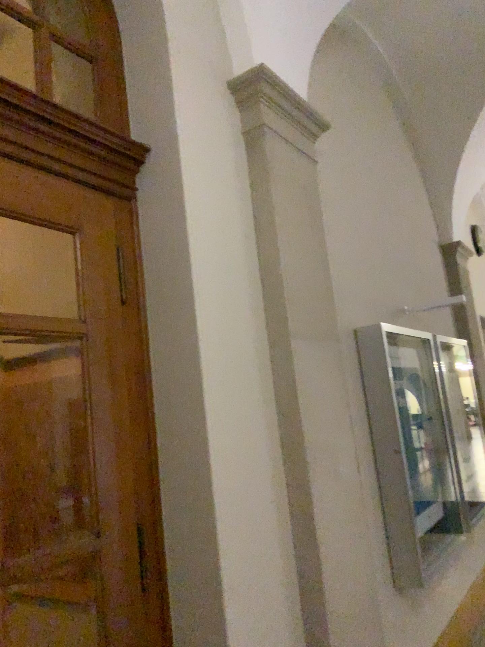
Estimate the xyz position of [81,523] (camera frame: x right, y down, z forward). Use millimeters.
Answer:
(-837, 1077, 2799)

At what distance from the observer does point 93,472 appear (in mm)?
1770

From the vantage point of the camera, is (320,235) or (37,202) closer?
(37,202)

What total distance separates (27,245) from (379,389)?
2.32 meters

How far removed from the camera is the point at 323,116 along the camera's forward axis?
3590mm

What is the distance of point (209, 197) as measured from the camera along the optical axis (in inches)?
86.9

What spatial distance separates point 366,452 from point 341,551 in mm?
795

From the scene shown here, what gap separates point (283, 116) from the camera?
104 inches

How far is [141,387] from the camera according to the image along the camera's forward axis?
2.05 m

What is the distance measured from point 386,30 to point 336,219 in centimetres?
212

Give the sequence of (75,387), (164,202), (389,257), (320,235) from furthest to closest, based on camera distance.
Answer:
1. (389,257)
2. (75,387)
3. (320,235)
4. (164,202)

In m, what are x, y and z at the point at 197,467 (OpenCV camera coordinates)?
(-0.16, 0.53, 1.90)

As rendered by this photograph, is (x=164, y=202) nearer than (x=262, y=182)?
Yes

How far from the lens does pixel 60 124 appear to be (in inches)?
73.2

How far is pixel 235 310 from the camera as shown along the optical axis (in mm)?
2213

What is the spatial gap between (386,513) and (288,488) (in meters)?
1.03

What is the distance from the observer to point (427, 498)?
12.3ft

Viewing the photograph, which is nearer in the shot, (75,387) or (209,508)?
(209,508)

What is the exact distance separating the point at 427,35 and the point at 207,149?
3.26 meters

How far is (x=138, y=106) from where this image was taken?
2209 millimetres

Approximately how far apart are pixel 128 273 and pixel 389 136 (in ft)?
12.1

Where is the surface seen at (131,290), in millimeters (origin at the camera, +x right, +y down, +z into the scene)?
(-429, -101, 2090)

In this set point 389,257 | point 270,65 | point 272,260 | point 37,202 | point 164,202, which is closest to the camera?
point 37,202
